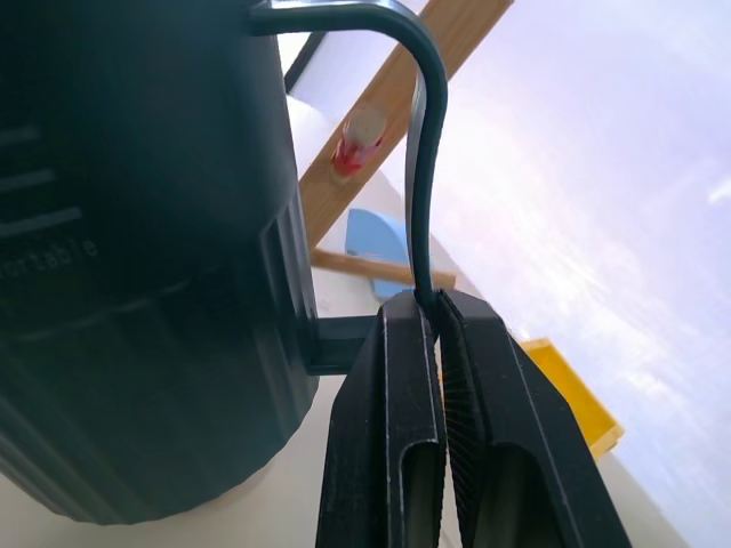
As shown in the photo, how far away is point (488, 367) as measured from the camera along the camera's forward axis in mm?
69

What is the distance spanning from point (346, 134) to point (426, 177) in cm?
10.0

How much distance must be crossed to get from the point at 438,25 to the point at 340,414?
14.2 centimetres

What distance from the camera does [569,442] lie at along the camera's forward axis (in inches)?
2.40

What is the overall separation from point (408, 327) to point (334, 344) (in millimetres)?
32

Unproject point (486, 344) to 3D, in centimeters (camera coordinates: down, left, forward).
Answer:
(1.1, -2.0, 7.3)

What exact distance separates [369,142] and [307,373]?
0.10 meters

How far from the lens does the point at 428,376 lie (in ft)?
0.22

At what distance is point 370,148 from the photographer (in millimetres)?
175

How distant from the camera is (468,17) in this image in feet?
0.51

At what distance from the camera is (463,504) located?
6.8cm

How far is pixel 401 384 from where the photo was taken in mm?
66

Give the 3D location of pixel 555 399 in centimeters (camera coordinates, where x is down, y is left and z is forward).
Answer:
(1.9, -2.9, 6.6)

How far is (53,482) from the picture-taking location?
95mm

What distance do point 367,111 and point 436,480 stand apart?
0.455 ft

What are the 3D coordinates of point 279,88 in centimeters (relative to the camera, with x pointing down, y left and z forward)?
(-3.2, 1.4, 7.8)

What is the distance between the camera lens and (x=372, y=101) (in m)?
0.17
